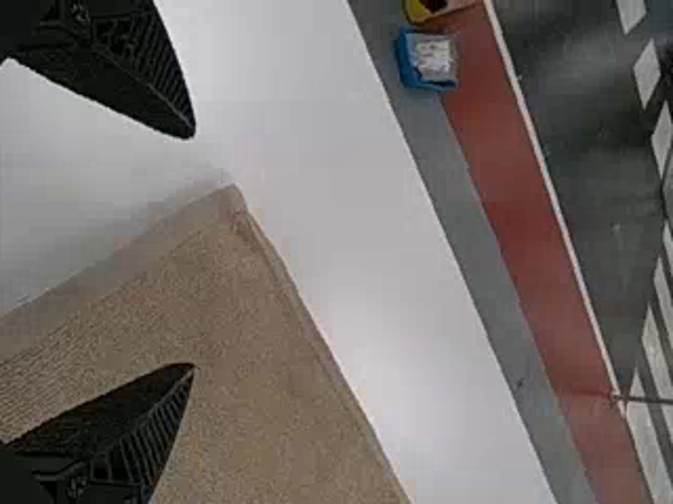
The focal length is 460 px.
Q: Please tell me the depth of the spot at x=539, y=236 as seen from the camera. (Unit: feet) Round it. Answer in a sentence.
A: The distance between the lens and the spot at x=539, y=236 is 8 feet.
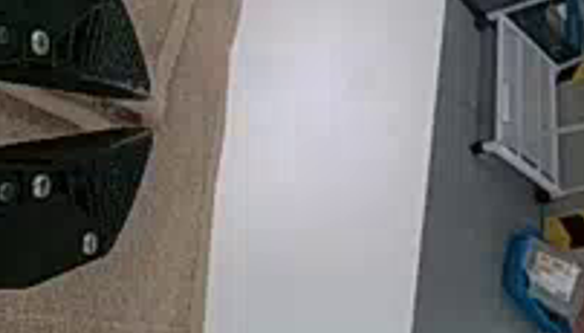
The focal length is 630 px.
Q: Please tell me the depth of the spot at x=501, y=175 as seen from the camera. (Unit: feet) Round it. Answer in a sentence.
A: The distance between the lens and the spot at x=501, y=175 is 7 feet.
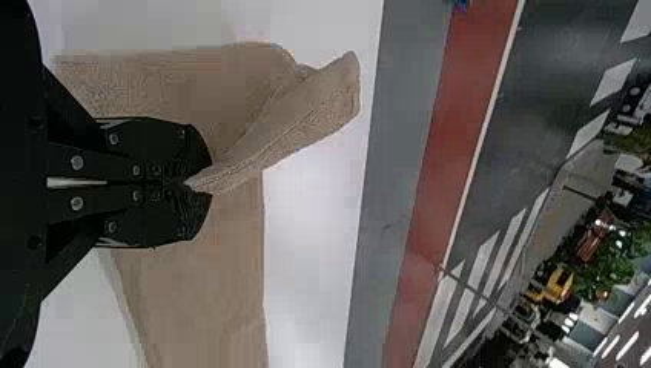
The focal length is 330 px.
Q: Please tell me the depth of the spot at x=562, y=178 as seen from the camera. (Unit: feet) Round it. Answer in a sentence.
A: The distance between the lens and the spot at x=562, y=178 is 20 feet.
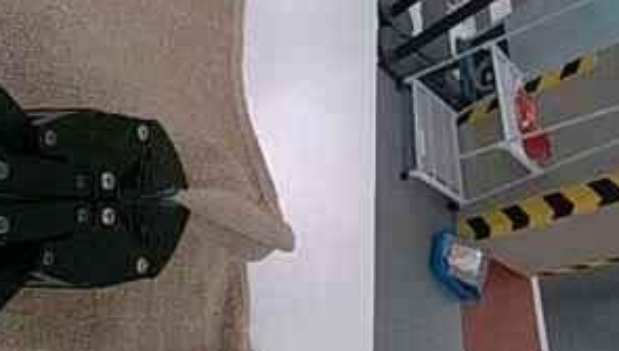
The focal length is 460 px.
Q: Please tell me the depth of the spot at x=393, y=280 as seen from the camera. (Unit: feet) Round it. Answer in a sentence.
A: The distance between the lens and the spot at x=393, y=280 is 6 feet.
